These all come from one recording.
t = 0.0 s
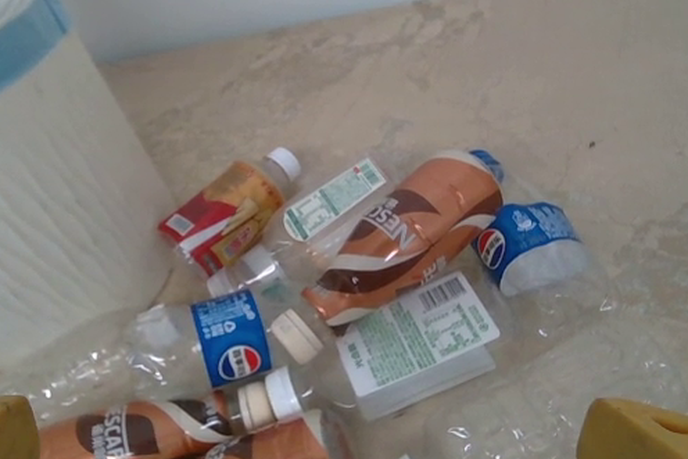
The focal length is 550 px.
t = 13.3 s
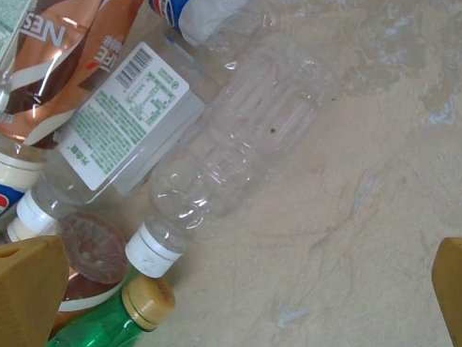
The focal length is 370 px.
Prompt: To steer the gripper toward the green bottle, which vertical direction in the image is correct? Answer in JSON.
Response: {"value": "down"}

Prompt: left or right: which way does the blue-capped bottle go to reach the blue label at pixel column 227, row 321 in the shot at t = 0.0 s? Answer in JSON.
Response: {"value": "left"}

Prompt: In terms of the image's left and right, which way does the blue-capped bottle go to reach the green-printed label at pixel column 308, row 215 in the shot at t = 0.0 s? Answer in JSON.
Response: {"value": "left"}

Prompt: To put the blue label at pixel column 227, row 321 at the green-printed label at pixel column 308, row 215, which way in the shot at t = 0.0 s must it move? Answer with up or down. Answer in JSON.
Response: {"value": "up"}

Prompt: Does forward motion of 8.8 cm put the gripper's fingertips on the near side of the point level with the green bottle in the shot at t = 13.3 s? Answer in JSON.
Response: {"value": false}

